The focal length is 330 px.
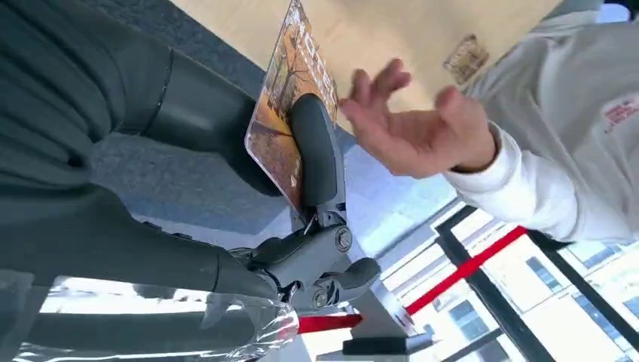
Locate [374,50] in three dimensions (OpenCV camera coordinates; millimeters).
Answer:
(71, -176, 429)

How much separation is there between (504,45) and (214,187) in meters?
1.406

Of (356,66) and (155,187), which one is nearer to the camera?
(356,66)

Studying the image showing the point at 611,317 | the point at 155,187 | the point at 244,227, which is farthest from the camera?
the point at 611,317

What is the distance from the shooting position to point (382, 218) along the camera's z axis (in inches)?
119.90

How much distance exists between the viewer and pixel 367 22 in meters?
0.392

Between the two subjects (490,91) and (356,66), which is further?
(490,91)

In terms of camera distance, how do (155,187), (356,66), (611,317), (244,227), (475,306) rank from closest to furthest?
(356,66) < (155,187) < (244,227) < (611,317) < (475,306)

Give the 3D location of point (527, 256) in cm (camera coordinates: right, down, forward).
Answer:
(203.0, 71.0, 315.8)

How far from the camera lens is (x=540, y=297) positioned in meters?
2.975

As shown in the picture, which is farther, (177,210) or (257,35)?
(177,210)

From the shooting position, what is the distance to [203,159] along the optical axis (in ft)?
4.852

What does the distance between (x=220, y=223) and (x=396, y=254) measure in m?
2.584

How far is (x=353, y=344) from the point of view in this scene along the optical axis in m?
1.095

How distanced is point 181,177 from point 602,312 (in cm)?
337.0

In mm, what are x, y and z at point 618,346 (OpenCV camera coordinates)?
(2358, 1290, 2563)

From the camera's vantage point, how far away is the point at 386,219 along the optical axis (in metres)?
3.108

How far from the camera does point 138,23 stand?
98.1cm

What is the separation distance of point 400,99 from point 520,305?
10.924 feet

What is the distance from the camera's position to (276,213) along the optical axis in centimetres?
209.2

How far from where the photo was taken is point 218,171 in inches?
62.17

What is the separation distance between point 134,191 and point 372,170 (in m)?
1.475

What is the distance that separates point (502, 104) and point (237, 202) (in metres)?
1.411
